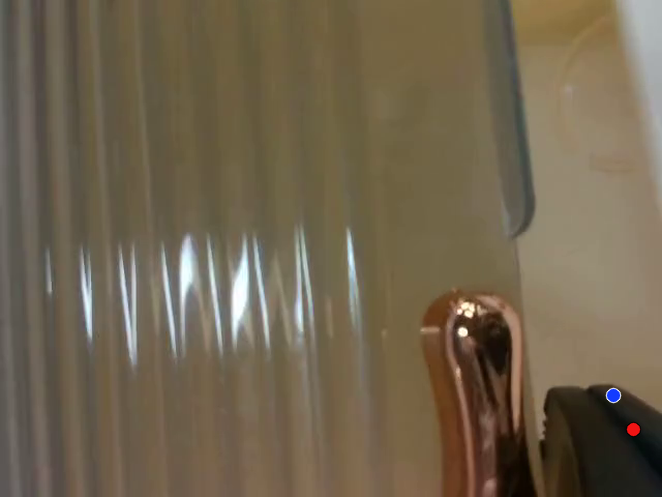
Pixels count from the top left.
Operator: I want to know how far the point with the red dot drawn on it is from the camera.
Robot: about 9.9 centimeters
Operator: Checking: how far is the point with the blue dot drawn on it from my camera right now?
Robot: about 11.2 centimeters
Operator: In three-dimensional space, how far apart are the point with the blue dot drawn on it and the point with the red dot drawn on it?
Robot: about 1.3 centimeters
